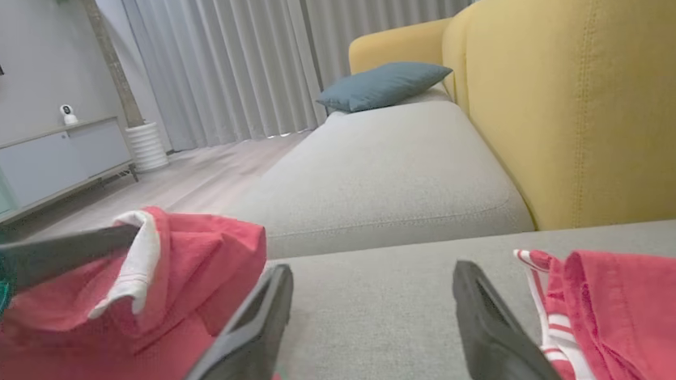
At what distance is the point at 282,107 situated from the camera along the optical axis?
12.727 feet

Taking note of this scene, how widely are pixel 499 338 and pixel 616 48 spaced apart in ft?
1.544

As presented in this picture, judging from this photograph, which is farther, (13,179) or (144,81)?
(144,81)

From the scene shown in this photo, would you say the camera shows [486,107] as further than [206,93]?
No

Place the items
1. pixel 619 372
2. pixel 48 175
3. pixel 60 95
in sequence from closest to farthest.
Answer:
pixel 619 372
pixel 48 175
pixel 60 95

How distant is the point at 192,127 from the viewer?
4.095 m

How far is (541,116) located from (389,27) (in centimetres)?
326.1

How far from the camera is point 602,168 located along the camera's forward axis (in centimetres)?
46.1

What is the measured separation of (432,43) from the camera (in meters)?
2.665

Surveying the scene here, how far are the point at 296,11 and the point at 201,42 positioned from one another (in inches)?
35.84

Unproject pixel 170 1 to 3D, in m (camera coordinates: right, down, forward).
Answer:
(-1.438, -1.616, 3.762)

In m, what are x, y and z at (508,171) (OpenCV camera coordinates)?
(0.331, -0.037, 0.766)

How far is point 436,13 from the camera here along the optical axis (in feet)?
11.320

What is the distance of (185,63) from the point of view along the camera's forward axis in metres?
3.919

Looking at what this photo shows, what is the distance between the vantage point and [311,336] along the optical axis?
282 millimetres

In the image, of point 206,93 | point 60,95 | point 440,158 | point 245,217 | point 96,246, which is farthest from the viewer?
point 206,93

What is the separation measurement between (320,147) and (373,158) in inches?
10.27

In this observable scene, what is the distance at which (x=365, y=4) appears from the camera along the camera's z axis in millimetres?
3531

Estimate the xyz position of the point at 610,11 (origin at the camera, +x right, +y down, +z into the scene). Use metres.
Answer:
(0.285, -0.187, 0.418)

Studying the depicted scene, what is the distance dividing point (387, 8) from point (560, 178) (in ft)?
10.987

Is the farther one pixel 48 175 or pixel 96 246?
pixel 48 175

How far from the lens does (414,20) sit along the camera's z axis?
11.473 ft

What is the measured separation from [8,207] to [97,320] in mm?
2523
